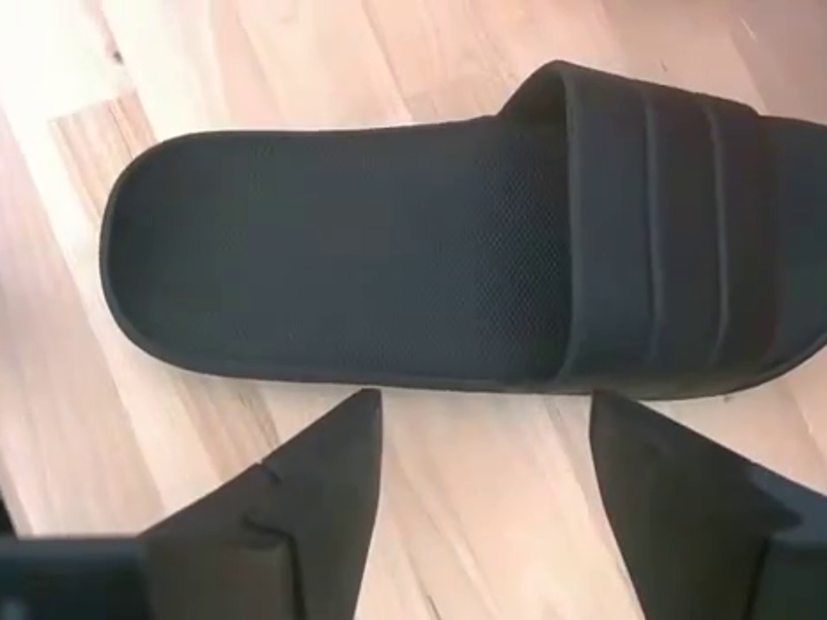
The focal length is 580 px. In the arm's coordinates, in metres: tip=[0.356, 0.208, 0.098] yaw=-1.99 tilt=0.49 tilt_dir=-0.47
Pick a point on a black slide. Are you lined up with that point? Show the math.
Black slide: at (498, 248)
Where the gripper would land: (465, 403)
Error right in the image ≈ 0.008 m
Error up in the image ≈ 0.051 m
Image right, in the arm's axes = (cos(yaw), sin(yaw)) = (cos(-1.99), sin(-1.99)) = (-0.407, -0.913)
Image up, in the arm's axes = (-sin(yaw), cos(yaw)) = (0.913, -0.407)
Move = error right × image right + error up × image up = 0.008 × (-0.407, -0.913) + 0.051 × (0.913, -0.407) = (0.043, -0.028) m
Target = tip + move = (0.356, 0.208) + (0.043, -0.028) = (0.399, 0.180) m
Distance to move = √(0.043² + (-0.028)²) = 0.051 m
Lined up (within 0.02 m)? 0.051 ≥ 0.02, so no
